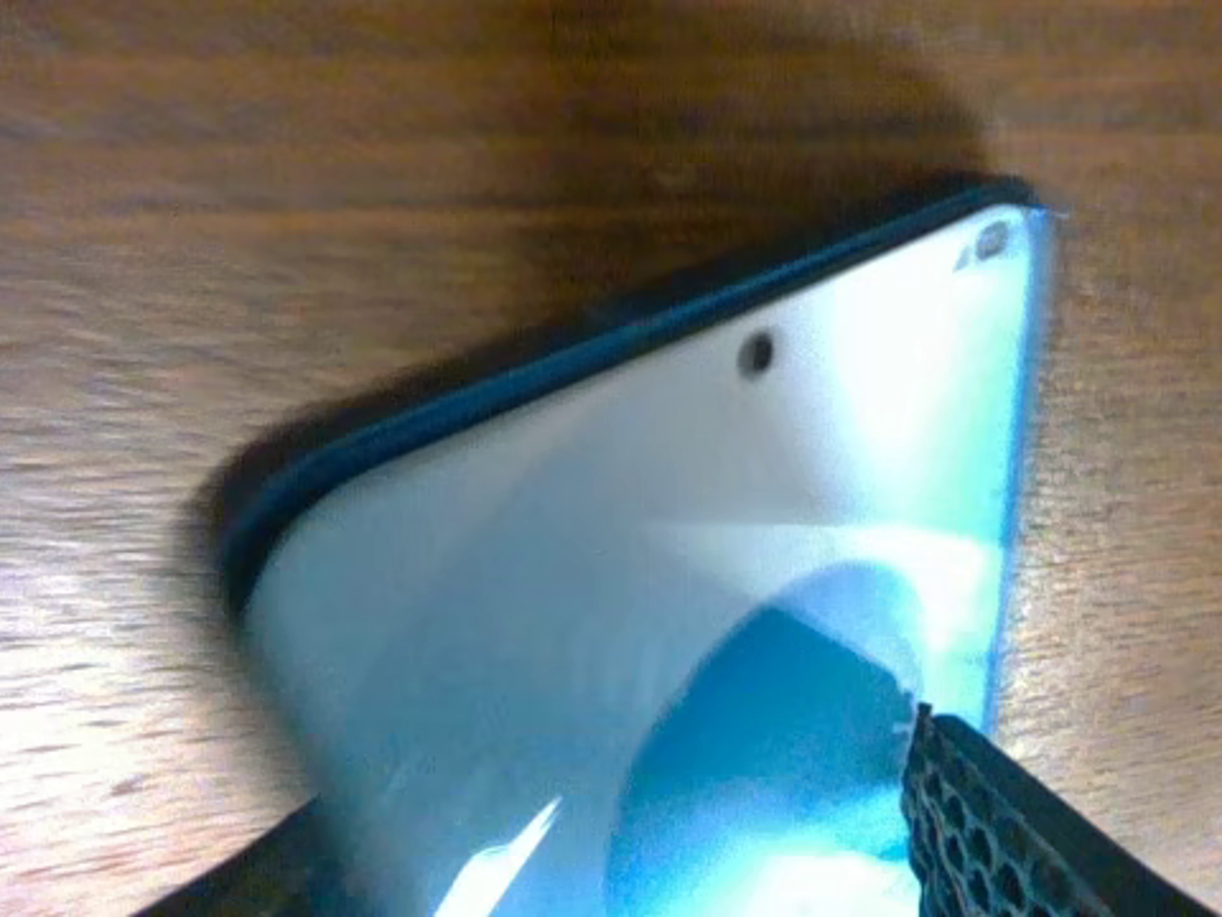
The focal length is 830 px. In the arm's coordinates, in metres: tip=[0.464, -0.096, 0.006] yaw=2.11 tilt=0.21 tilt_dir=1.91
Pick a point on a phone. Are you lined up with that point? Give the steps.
Phone: pixel (619, 576)
Going straight down, the gripper lands at: (696, 715)
Gap right in the image ≈ -0.008 m
Gap up in the image ≈ 0.021 m
Image right, in the arm's axes = (cos(yaw), sin(yaw)) = (cos(2.11), sin(2.11)) = (-0.513, 0.858)
Image up, in the arm's axes = (-sin(yaw), cos(yaw)) = (-0.858, -0.513)
Move = gap right * image right + gap up * image up = -0.008 * (-0.513, 0.858) + 0.021 * (-0.858, -0.513) = (-0.014, -0.018) m
New position = tip + move = (0.464, -0.096) + (-0.014, -0.018) = (0.450, -0.114) m
Length of the move = sqrt((-0.014)^2 + (-0.018)^2) = 0.023 m
Lined up (within 0.02 m)? 0.023 >= 0.02, so no
